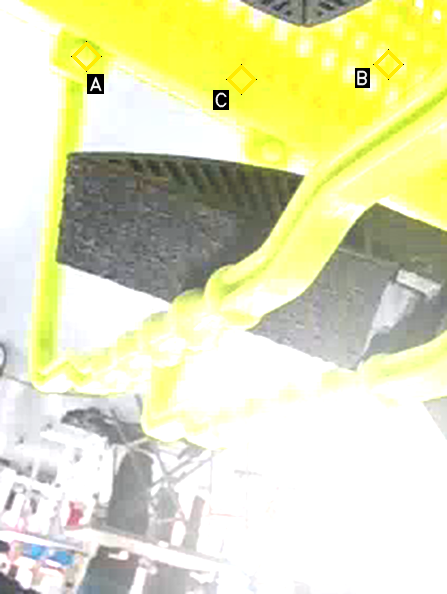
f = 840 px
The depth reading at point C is thirty-five centimetres.
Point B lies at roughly thirty-seven centimetres from the camera.
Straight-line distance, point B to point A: fourteen centimetres.
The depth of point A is thirty-three centimetres.
